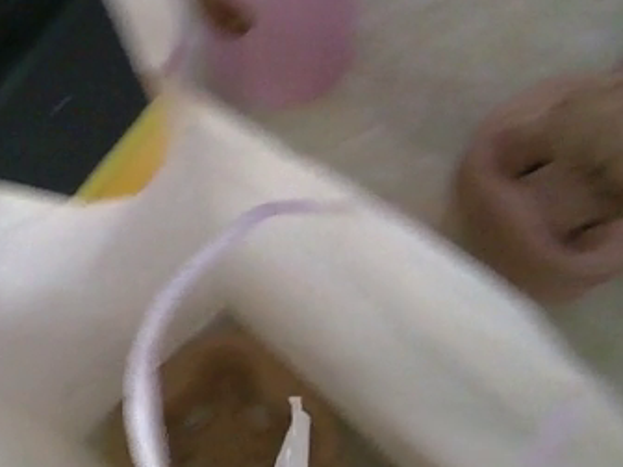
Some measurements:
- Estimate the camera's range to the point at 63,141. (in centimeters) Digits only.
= 17.7
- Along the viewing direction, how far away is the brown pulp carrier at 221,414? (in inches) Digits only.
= 15.9
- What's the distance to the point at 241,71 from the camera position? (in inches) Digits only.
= 18.8
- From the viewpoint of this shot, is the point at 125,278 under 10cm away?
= Nope
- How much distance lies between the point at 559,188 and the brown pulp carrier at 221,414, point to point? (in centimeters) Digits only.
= 23.2
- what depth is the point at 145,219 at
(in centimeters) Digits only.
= 25.0
